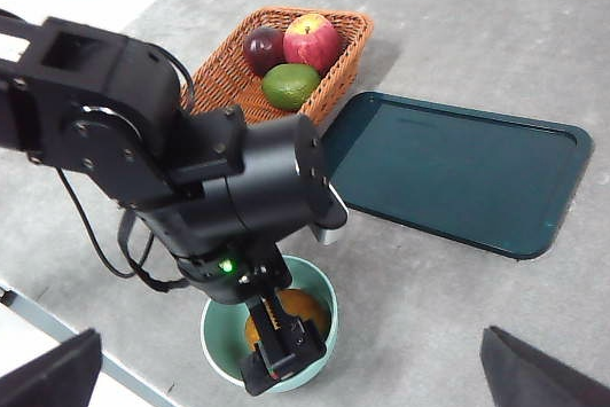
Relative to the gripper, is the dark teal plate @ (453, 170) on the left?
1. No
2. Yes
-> 1
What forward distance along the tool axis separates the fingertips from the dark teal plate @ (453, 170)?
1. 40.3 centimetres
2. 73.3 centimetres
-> 1
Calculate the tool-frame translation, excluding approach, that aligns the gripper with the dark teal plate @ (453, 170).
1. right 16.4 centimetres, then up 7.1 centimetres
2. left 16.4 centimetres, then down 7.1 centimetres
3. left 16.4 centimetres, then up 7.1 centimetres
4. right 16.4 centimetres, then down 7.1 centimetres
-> 4
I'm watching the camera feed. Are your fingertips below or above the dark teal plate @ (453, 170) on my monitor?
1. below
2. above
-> 1
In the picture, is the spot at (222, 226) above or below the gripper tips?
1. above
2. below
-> 1
